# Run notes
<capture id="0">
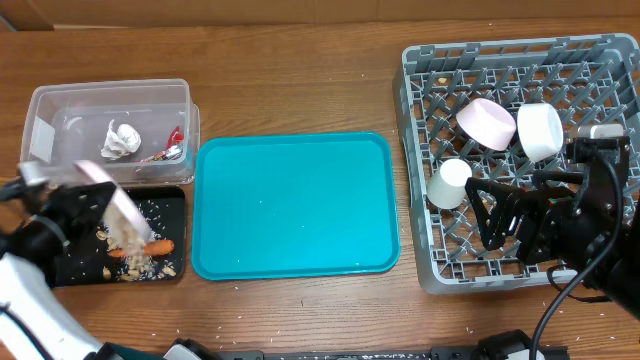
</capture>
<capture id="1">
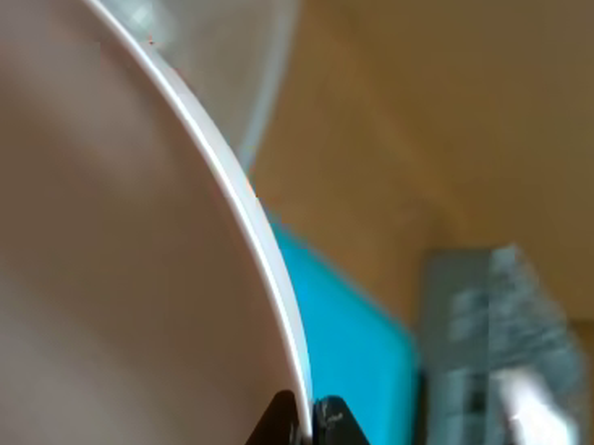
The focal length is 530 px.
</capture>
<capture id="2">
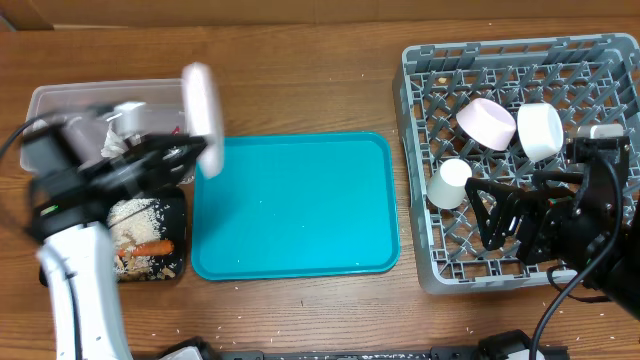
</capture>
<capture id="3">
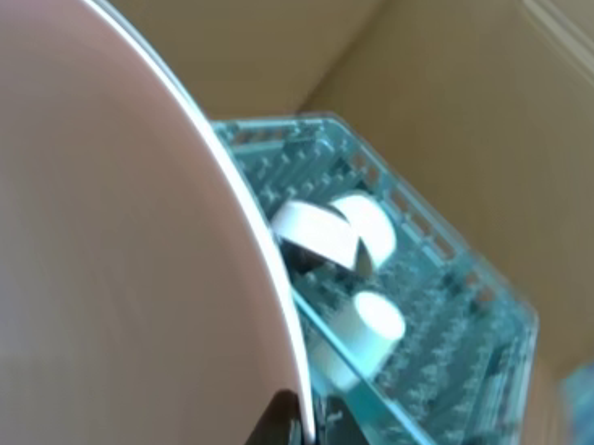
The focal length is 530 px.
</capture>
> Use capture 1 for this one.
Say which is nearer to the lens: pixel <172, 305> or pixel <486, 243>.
Pixel <172, 305>
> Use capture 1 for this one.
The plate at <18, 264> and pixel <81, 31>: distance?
Roughly 5.1 centimetres
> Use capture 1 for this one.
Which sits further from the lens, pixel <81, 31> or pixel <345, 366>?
Pixel <345, 366>
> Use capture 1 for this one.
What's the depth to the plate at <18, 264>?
Roughly 11.5 centimetres
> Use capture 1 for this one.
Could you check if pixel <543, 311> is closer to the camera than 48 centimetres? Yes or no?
No
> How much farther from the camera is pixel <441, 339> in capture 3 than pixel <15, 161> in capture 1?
64.9 centimetres
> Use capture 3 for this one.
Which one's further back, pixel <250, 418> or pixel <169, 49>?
Pixel <169, 49>
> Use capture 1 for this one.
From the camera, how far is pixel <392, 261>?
Roughly 63.3 centimetres
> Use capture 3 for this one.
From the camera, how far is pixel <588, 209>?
Roughly 89.5 centimetres
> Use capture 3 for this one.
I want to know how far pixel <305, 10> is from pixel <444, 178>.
Roughly 40.4 centimetres
